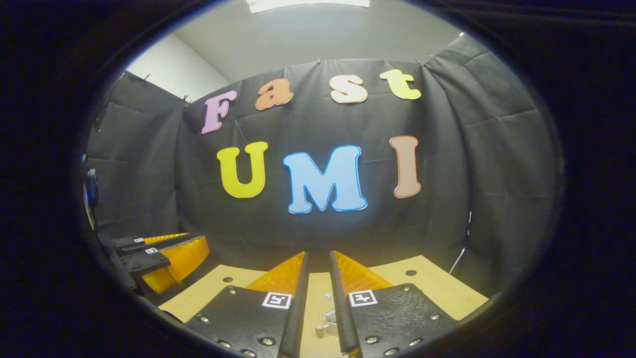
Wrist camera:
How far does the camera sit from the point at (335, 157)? 63.0 cm
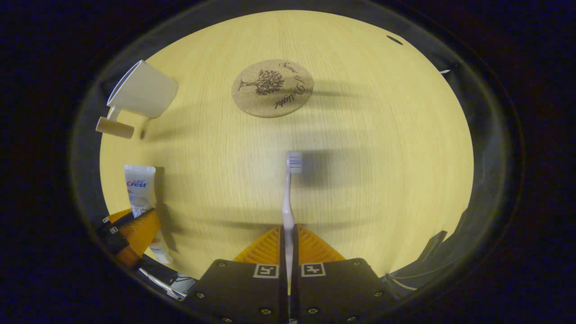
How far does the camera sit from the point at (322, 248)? 9.9 cm
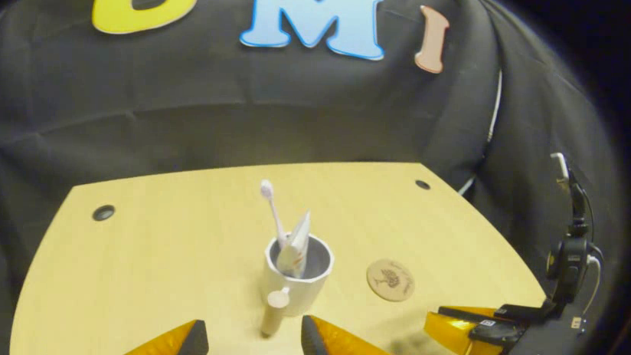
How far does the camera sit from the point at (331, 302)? 32.3 cm
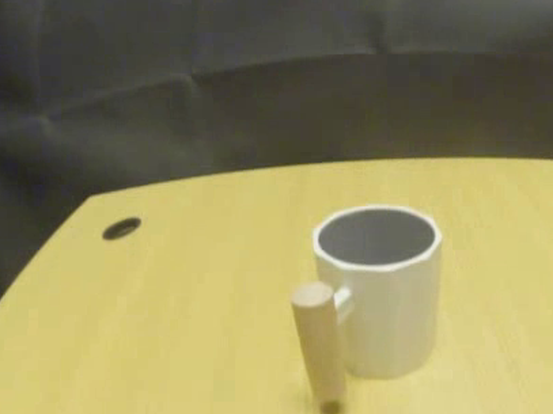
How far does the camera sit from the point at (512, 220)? 45.3 cm
